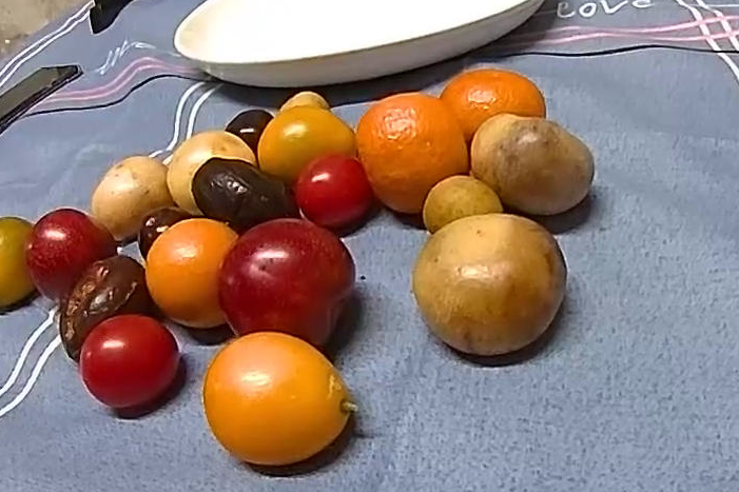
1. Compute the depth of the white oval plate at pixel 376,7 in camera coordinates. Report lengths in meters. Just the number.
0.422
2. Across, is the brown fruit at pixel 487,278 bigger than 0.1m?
No.
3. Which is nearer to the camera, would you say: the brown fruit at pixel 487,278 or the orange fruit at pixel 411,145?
brown fruit
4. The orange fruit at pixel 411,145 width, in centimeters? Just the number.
3.7
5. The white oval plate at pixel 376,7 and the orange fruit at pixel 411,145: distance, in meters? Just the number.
0.258
